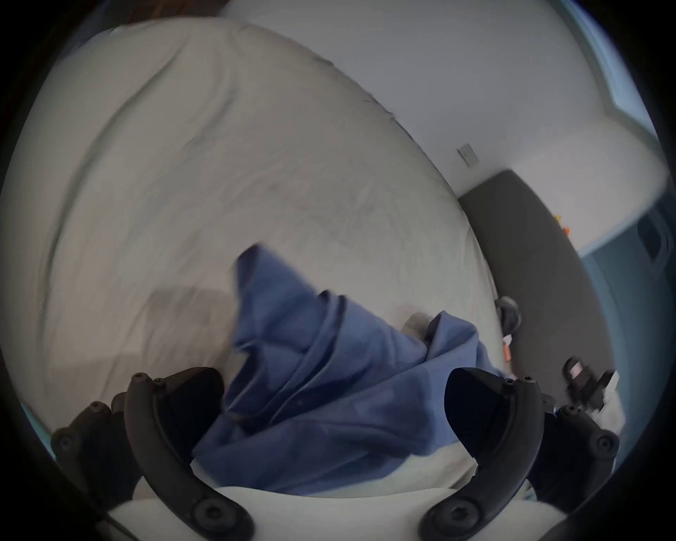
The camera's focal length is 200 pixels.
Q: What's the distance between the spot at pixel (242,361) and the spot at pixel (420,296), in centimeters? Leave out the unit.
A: 22.4
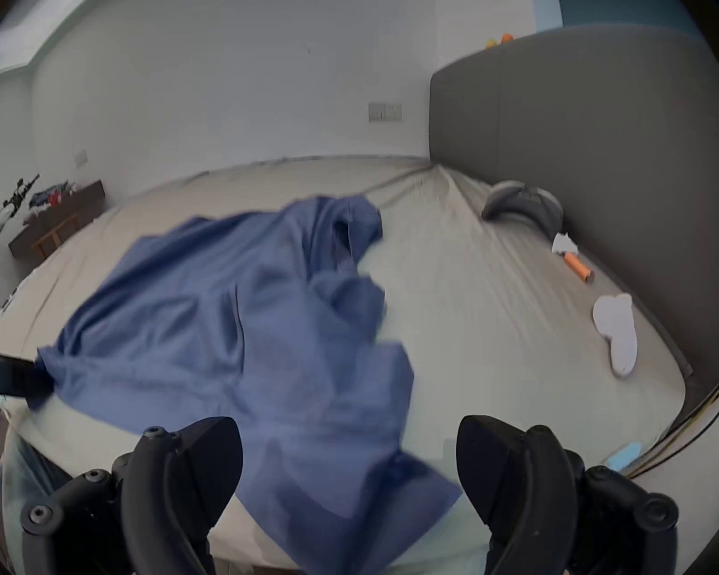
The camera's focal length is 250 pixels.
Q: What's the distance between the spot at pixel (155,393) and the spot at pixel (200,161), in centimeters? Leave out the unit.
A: 156.0
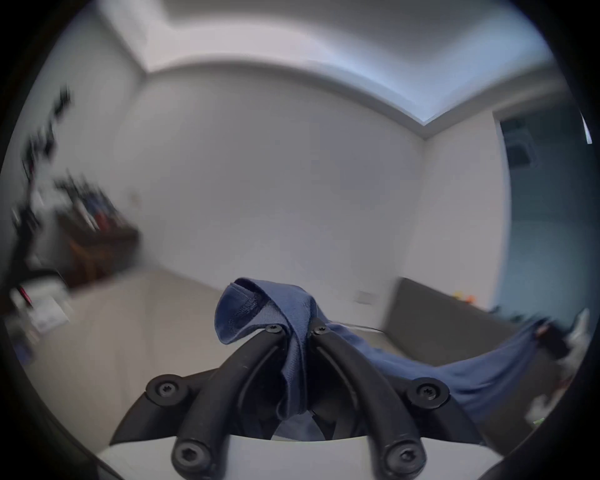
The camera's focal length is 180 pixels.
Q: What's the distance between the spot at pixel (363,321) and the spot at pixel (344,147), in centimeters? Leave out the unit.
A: 143.6
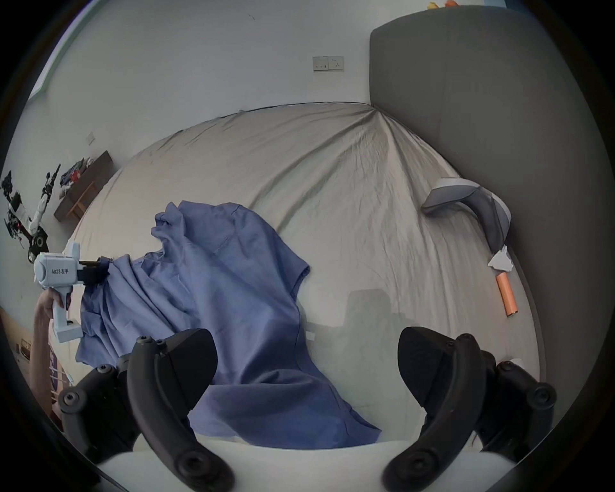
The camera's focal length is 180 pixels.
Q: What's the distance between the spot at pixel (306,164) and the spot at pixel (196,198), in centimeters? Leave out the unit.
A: 27.1
